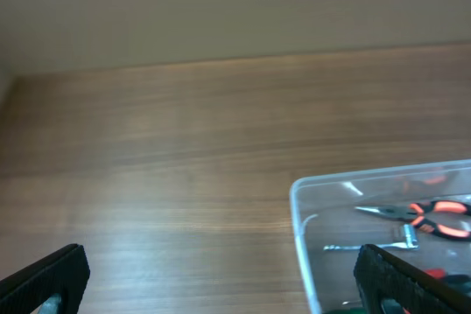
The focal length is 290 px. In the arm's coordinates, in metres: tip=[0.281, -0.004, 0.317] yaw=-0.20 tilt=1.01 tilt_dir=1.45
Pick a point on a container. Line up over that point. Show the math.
Container: pixel (466, 181)
Going straight down, the gripper lands at: (253, 310)
Offset right in the picture ≈ 0.299 m
Offset up in the picture ≈ 0.152 m
Picture right, in the arm's axes = (cos(yaw), sin(yaw)) = (cos(-0.20), sin(-0.20)) = (0.980, -0.199)
Picture up, in the arm's axes = (-sin(yaw), cos(yaw)) = (0.199, 0.980)
Move = offset right · picture right + offset up · picture up = 0.299 · (0.980, -0.199) + 0.152 · (0.199, 0.980) = (0.323, 0.089) m
Goal = tip + move = (0.281, -0.004) + (0.323, 0.089) = (0.604, 0.085) m
Length of the move = √(0.323² + 0.089²) = 0.335 m
Lined up already (within 0.02 m)? 0.335 ≥ 0.02, so no
